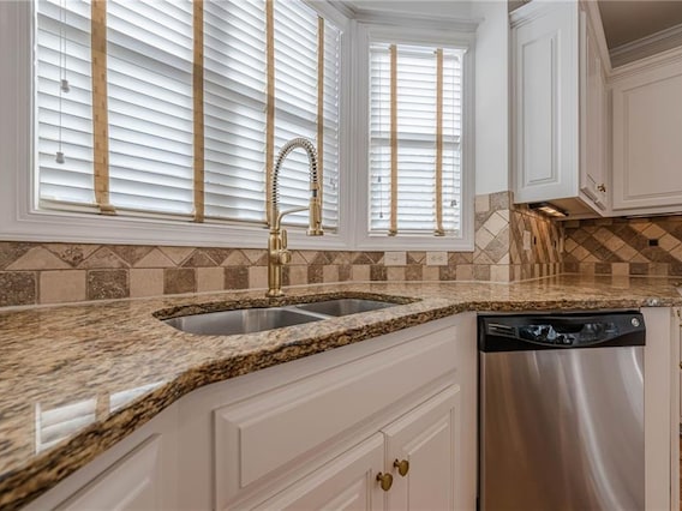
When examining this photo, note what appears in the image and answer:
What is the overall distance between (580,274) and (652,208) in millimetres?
703

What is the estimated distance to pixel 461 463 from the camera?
3.73ft

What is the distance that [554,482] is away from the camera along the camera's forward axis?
117 centimetres

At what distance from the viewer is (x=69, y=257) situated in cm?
100

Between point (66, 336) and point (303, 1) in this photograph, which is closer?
point (66, 336)

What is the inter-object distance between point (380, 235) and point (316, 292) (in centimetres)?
62

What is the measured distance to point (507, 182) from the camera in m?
1.77

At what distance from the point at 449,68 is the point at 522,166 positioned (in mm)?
700

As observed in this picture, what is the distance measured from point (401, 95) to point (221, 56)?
0.98m

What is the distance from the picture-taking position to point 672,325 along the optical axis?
126cm

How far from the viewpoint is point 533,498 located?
1175 mm

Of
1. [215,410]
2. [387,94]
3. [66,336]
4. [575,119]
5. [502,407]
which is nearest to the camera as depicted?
[215,410]

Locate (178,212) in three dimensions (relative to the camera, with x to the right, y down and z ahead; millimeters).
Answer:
(-585, -154, 1242)

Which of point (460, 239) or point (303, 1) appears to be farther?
point (460, 239)

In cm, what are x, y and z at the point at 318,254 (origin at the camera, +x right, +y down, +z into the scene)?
(-11, 0, 167)

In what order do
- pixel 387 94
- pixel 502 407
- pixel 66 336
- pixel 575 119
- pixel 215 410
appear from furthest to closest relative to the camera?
pixel 387 94, pixel 575 119, pixel 502 407, pixel 66 336, pixel 215 410

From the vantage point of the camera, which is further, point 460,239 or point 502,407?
point 460,239

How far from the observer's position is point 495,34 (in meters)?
1.82

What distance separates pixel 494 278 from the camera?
181 cm

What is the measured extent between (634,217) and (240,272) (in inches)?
112

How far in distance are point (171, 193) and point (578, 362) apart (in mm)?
1538

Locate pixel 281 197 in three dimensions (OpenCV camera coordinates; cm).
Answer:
(-27, -27, 157)

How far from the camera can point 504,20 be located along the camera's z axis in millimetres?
1768
